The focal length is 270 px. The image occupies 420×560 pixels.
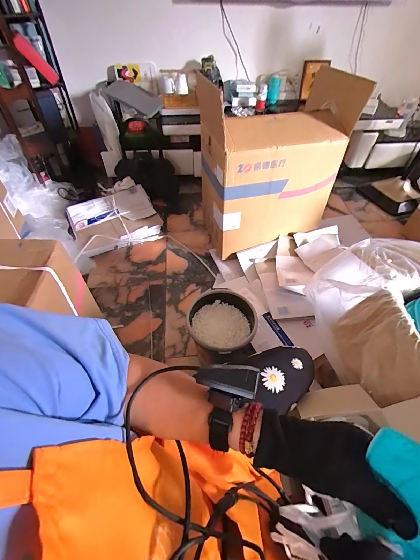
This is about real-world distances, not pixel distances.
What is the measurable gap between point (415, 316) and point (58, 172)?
1909mm

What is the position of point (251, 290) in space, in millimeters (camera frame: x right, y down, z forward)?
(195, 51, 1250)

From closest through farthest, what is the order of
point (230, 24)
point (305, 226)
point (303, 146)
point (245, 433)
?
point (245, 433) → point (303, 146) → point (305, 226) → point (230, 24)

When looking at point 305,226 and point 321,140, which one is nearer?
point 321,140

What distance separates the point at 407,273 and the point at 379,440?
1.862ft

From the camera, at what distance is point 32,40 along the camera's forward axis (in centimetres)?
118.0

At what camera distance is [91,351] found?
1.022ft

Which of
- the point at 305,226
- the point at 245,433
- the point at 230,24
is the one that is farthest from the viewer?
the point at 230,24

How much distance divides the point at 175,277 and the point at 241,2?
1457 millimetres

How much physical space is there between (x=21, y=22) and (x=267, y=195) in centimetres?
122.9

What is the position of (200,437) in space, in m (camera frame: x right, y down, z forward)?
(-0.012, 0.187, 0.316)

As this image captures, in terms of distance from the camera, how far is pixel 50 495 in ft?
0.60

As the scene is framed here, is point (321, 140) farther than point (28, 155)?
No

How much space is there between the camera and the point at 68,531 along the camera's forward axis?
0.590 feet

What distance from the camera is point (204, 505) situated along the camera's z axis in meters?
0.36

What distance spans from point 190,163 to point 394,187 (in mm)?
1310

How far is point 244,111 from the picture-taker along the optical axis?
1686mm

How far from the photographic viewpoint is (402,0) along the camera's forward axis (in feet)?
4.76

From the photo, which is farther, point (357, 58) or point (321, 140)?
point (357, 58)

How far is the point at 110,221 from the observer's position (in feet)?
4.62

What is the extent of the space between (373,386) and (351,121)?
992 millimetres

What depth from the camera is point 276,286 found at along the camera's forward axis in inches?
47.79

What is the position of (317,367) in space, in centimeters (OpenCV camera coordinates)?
(41.8, 33.9, 103.7)
